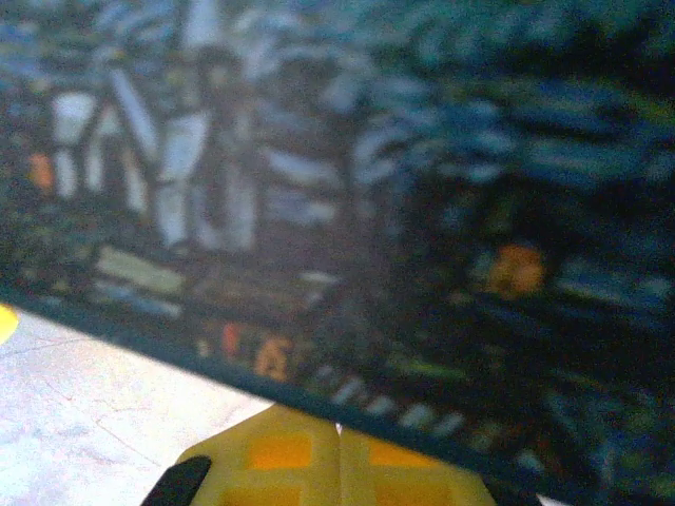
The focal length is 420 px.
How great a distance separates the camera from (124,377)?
14.7 cm

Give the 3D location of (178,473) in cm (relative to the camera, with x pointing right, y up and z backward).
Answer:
(-2.2, -3.2, -5.9)

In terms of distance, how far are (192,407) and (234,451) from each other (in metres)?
0.083

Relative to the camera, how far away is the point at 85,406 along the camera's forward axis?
159mm

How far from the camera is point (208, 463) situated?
62 mm

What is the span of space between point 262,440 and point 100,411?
119 millimetres

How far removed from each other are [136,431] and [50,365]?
0.045 metres

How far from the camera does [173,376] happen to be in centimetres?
13.9

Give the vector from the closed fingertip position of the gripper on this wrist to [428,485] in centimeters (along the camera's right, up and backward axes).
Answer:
(1.2, 0.3, 3.5)

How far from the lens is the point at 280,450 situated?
0.071m

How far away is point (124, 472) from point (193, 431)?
45mm

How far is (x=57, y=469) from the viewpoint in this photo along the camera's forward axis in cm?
17.6

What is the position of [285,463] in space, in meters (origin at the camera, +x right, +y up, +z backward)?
(-0.008, -0.037, -0.072)

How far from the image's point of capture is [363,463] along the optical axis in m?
0.061

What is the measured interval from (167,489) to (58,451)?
158 mm

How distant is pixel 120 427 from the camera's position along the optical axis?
155 mm

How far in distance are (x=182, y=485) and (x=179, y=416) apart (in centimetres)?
9.5

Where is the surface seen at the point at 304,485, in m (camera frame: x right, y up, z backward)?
(-0.004, -0.032, -0.057)

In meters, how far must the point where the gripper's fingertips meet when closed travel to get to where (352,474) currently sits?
0.034

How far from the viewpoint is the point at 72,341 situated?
0.500 ft
